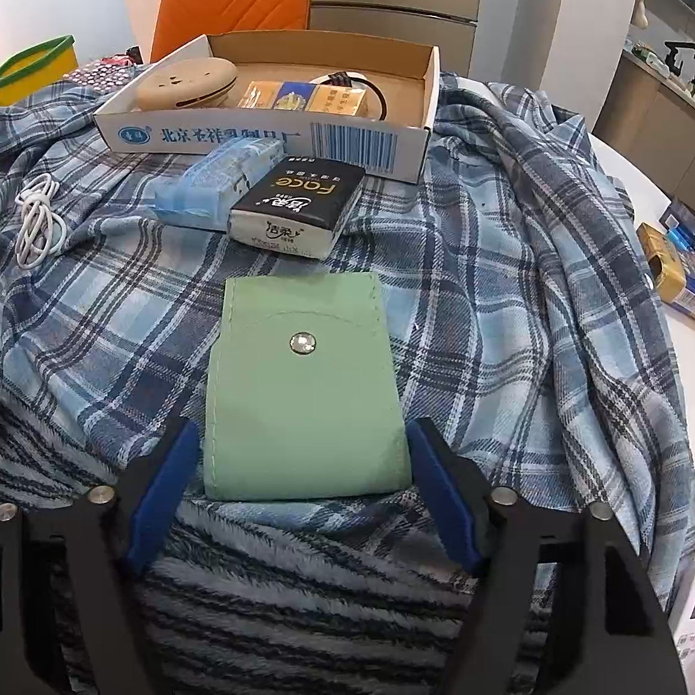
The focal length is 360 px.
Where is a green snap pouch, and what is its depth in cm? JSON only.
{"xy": [303, 377], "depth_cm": 13.0}
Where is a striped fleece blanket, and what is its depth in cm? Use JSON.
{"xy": [303, 577], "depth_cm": 7.8}
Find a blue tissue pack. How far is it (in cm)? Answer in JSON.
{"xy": [221, 183], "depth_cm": 15.3}
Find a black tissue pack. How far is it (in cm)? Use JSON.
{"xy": [297, 208], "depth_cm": 14.6}
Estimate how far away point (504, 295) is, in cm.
15.1
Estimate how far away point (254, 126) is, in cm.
18.9
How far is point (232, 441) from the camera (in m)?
0.12
